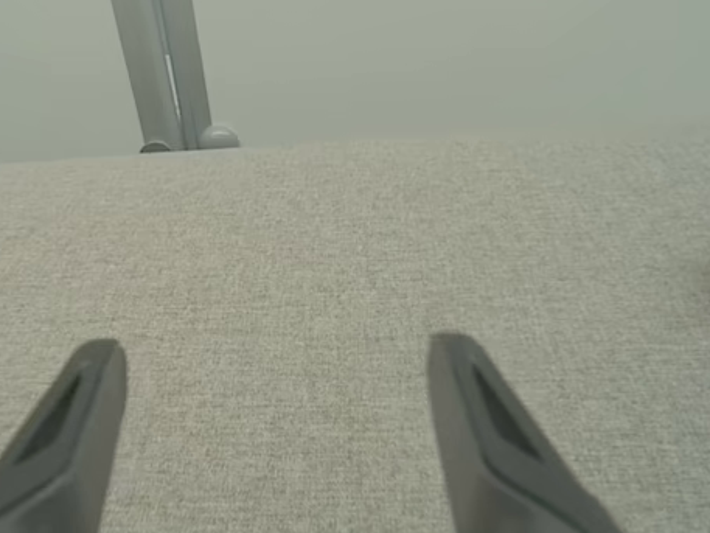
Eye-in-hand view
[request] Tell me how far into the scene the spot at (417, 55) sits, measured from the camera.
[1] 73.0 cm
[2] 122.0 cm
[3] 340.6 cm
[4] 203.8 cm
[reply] 1
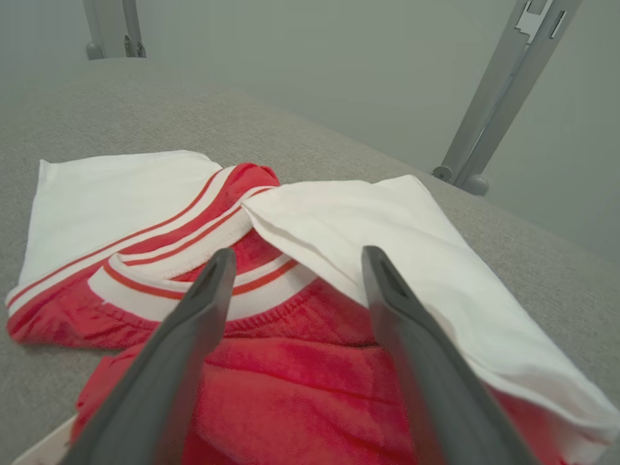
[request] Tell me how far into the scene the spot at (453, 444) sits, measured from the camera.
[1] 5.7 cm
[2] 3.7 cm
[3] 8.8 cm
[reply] 1
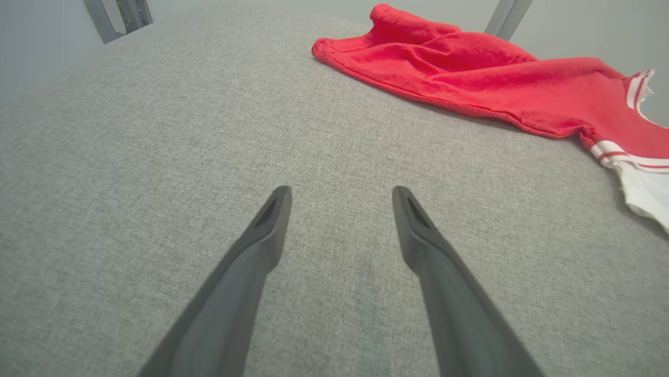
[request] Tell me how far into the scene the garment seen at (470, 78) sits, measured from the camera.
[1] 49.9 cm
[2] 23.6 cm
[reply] 2
